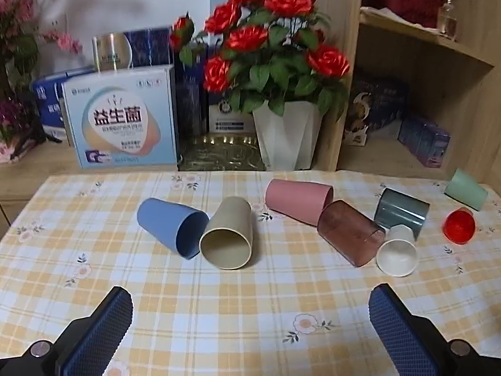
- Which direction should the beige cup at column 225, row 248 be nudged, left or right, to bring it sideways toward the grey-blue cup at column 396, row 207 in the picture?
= right
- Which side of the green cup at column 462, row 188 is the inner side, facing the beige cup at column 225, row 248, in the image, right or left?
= left
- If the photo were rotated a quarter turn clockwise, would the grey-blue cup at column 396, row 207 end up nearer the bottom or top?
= bottom
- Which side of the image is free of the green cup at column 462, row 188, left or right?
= left
